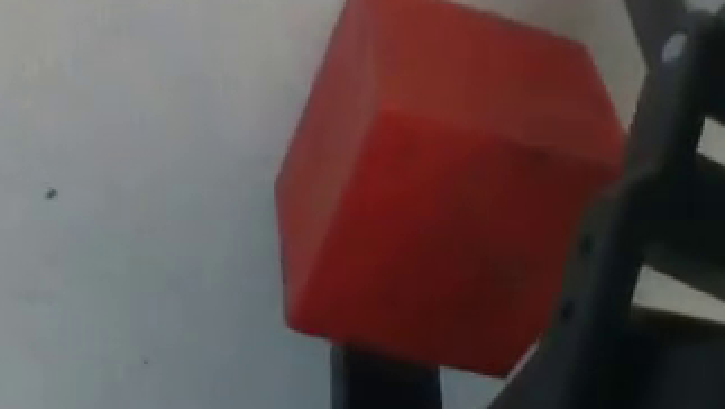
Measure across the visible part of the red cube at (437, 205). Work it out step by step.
Physical span: about 6.7 cm
Edges: (389, 353), (500, 18)
Apparent span = sqrt((500 - 389)^2 + (353 - 18)^2) = 353 px
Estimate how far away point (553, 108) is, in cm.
23.8
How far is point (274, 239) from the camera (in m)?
0.294
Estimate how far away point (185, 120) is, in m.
0.274
